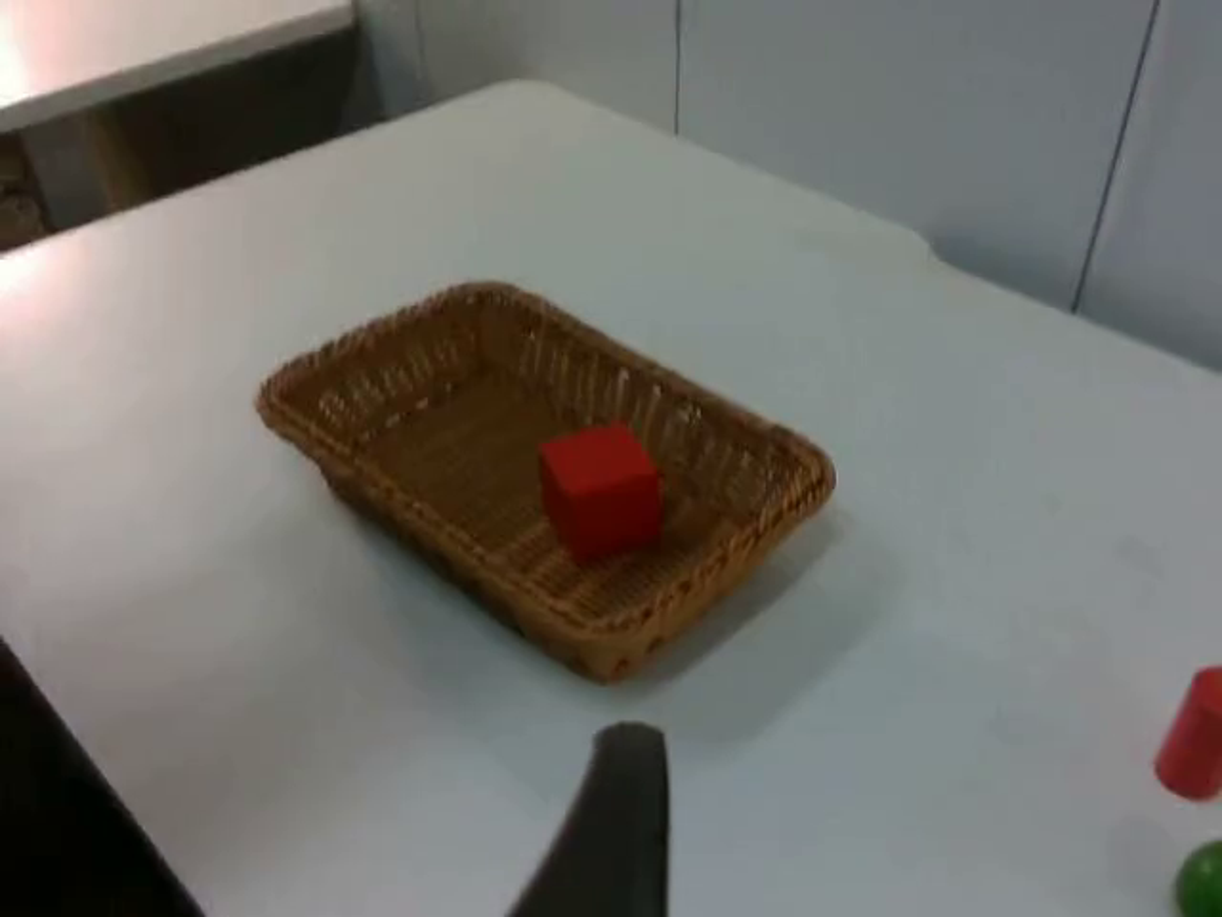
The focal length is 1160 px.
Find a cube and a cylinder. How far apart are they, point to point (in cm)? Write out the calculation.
Cube: pixel (602, 490), depth ~ 57.8 cm
Cylinder: pixel (1194, 730), depth ~ 48.7 cm
Gap in the image plane ~ 26.5 cm
Depth gap = 57.8 - 48.7 = 9.1 cm
Straight-line distance = sqrt(gap in the image plane**2 + depth gap**2) = sqrt(26.5**2 + 9.1**2) = 28.0 cm
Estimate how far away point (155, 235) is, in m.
0.930
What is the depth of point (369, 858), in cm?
49.3
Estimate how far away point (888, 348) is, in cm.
79.3
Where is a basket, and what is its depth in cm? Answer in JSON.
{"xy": [365, 344], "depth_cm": 69.7}
